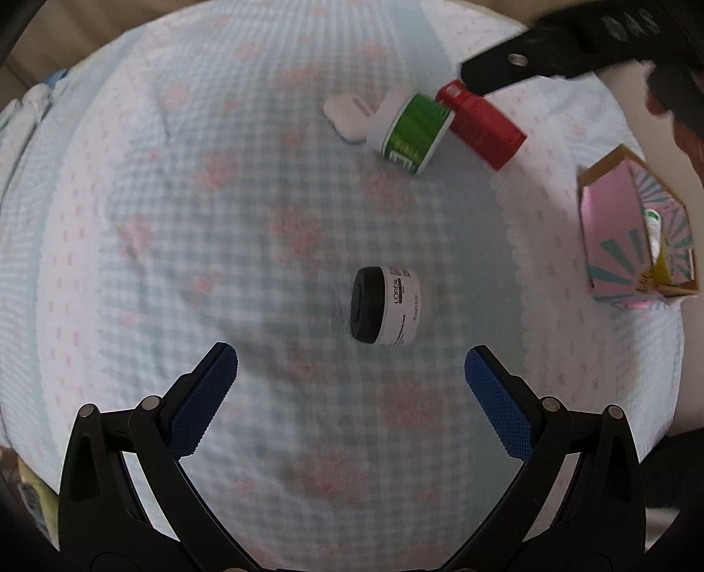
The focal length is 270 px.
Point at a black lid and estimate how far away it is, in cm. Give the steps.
Location: (368, 305)
Endpoints: (364, 343), (371, 266)
Apparent size = sqrt((371 - 364)**2 + (343 - 266)**2) = 77 px
Real size ~ 5.1 cm
Depth = focal length * real size / apparent size = 270 * 5.1 / 77 = 17.9 cm
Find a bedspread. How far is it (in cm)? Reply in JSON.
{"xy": [221, 221], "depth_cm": 21.3}
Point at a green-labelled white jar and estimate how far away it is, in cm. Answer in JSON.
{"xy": [412, 129], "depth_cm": 19.7}
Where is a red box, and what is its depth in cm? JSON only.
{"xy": [481, 125], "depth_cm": 22.6}
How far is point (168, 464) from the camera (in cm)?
4.2
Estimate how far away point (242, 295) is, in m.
0.20
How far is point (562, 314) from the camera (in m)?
0.22
